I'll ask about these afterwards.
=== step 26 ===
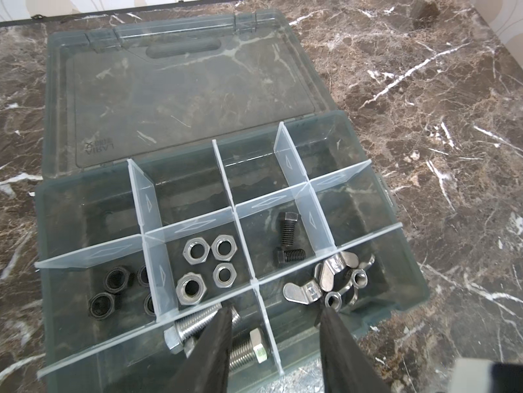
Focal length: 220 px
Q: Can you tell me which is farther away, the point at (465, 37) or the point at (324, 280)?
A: The point at (465, 37)
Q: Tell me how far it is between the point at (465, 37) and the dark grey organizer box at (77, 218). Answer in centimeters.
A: 63.8 centimetres
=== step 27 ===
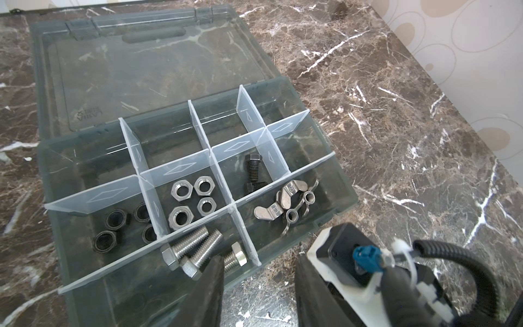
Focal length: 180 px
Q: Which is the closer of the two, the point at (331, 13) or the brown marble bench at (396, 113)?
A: The brown marble bench at (396, 113)
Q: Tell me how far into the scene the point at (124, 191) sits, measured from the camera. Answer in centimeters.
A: 19.7 centimetres
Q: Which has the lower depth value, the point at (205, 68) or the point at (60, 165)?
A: The point at (60, 165)
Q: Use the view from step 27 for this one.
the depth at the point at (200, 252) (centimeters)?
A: 20.0 centimetres
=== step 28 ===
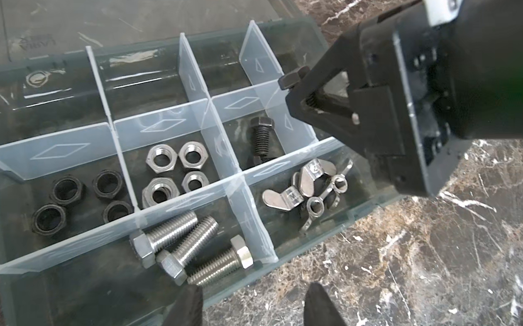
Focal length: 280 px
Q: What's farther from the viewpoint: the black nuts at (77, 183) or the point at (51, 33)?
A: The point at (51, 33)
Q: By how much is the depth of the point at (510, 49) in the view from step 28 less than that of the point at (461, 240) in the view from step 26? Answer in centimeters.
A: 16.9 centimetres
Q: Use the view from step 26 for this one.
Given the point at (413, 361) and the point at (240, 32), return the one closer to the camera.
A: The point at (413, 361)
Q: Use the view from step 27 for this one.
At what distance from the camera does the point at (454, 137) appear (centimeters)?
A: 39.4 centimetres
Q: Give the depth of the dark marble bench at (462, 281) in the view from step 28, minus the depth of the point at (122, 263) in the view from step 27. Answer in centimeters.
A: 12.9 centimetres
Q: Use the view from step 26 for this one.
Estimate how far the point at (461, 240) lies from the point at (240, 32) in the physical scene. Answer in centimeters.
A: 40.0 centimetres
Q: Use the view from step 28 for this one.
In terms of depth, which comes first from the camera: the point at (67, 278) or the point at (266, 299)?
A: The point at (67, 278)
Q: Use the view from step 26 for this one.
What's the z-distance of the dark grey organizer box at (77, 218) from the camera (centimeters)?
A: 22.6 centimetres
